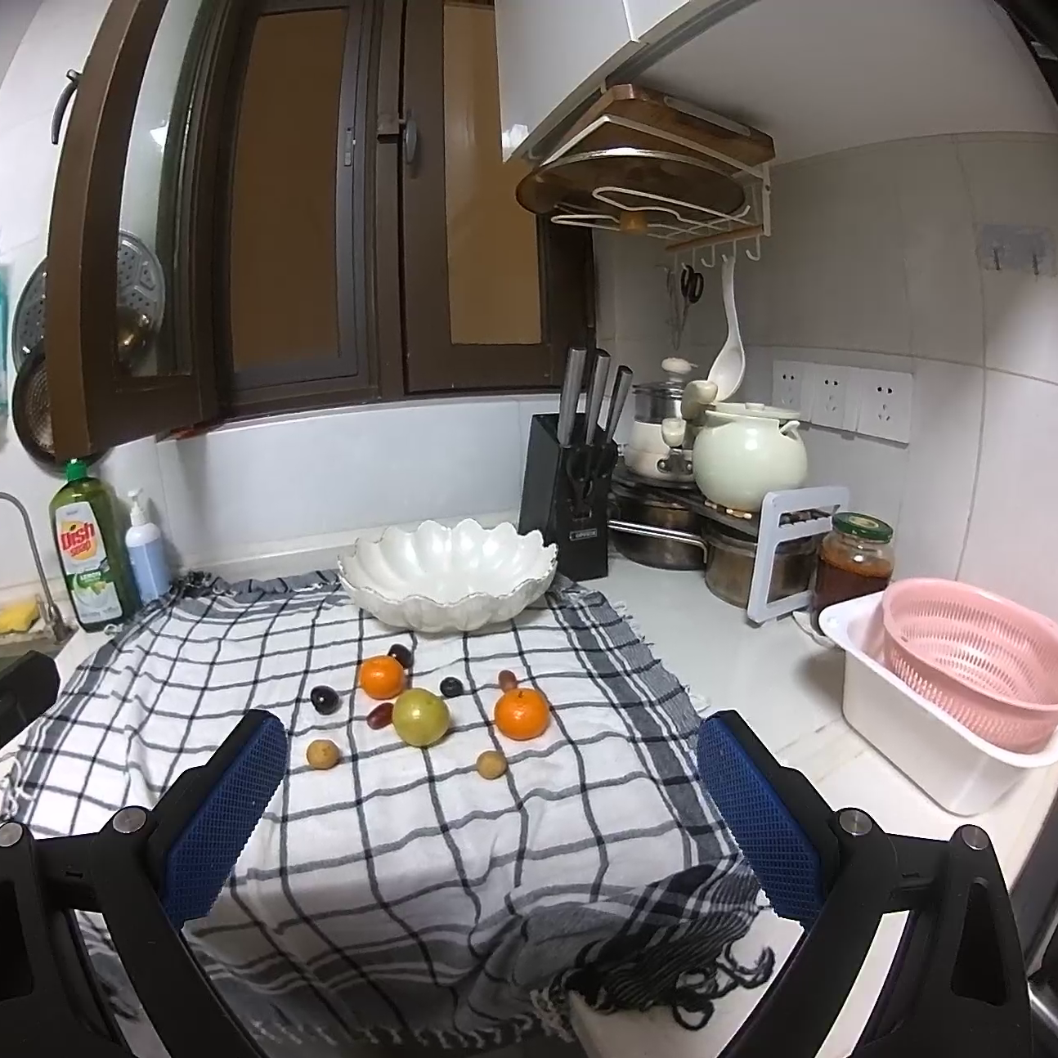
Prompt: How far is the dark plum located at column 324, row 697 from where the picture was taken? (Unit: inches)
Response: 17.4 inches from the camera.

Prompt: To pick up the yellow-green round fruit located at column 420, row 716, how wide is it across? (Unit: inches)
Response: Close to 1.8 inches.

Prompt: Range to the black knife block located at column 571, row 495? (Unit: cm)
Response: About 68.4 centimeters.

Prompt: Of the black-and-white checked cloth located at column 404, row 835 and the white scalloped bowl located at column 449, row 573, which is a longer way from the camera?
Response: The white scalloped bowl lies farther out.

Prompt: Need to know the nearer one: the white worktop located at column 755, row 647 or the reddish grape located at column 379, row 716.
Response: I'd say the reddish grape.

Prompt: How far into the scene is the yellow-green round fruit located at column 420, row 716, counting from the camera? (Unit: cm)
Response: Approximately 39.4 centimeters.

